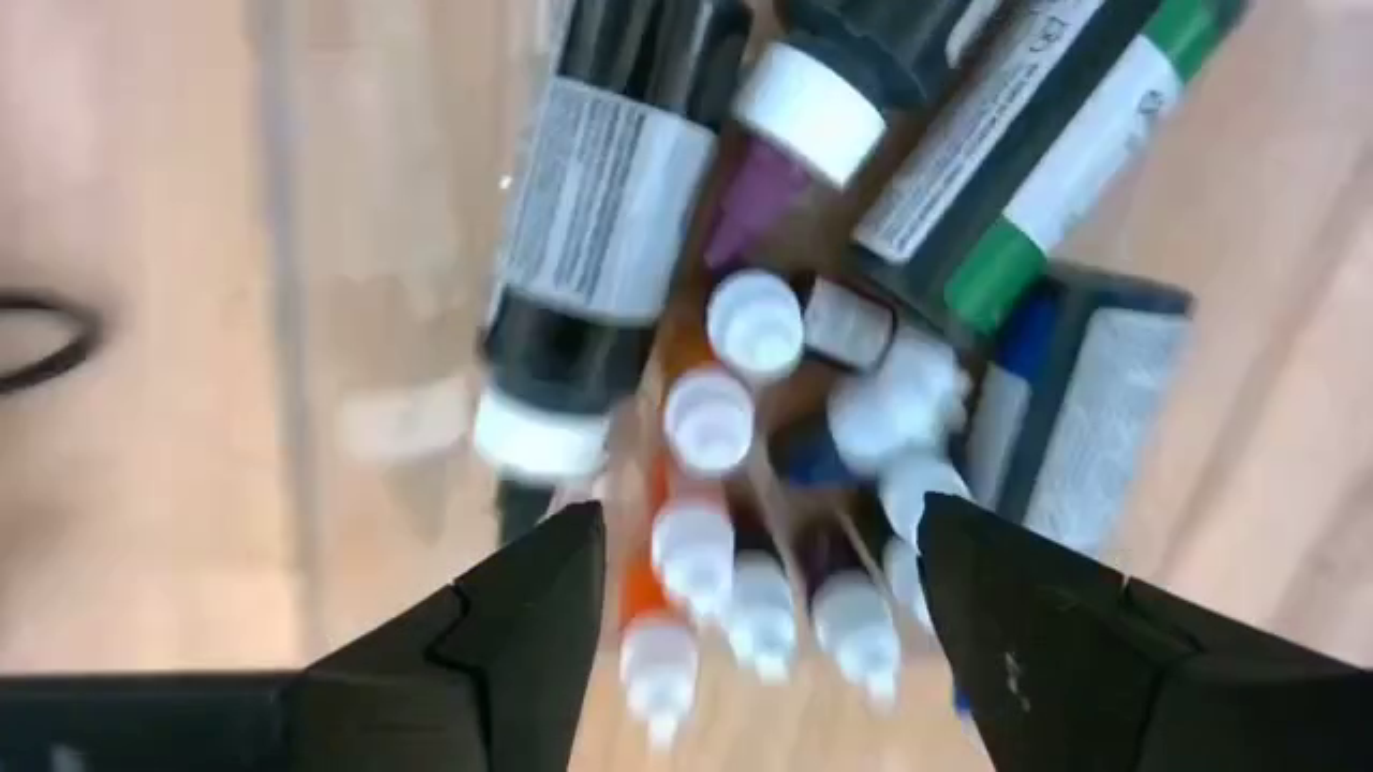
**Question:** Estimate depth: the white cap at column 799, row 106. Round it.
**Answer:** Around 12 cm.

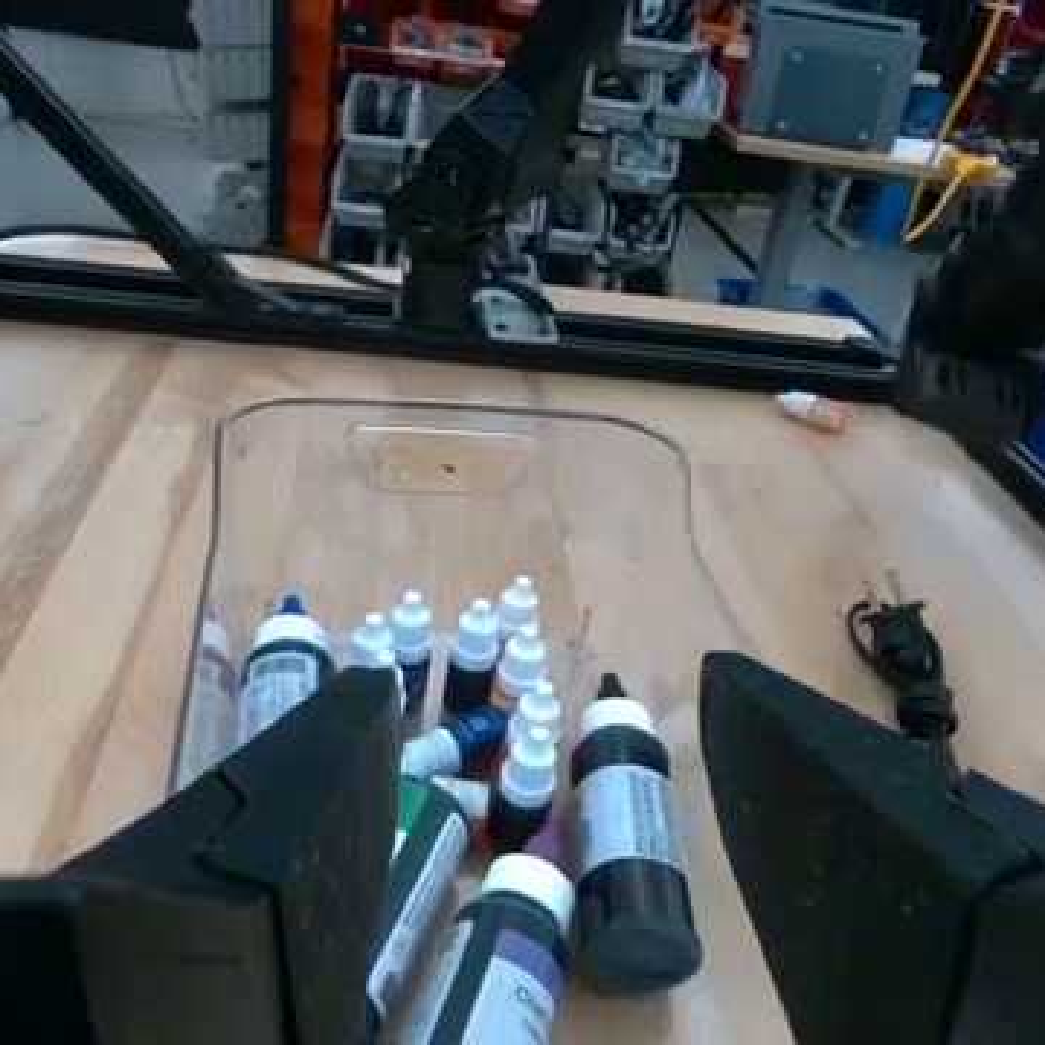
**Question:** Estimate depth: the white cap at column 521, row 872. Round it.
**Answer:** Around 26 cm.

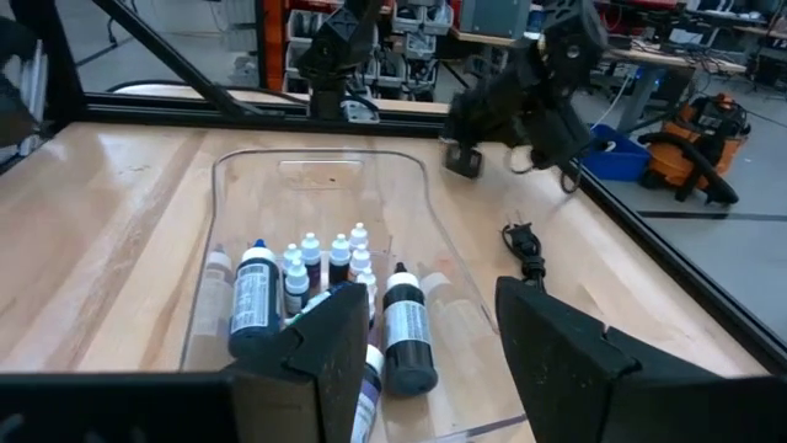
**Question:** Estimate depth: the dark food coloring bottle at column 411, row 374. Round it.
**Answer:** Around 25 cm.

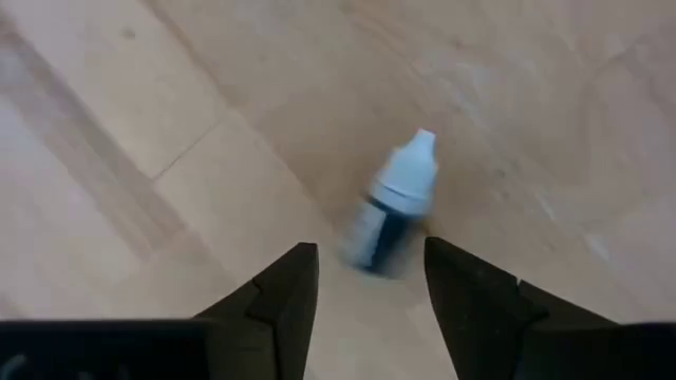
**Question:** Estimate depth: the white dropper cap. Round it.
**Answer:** Around 11 cm.

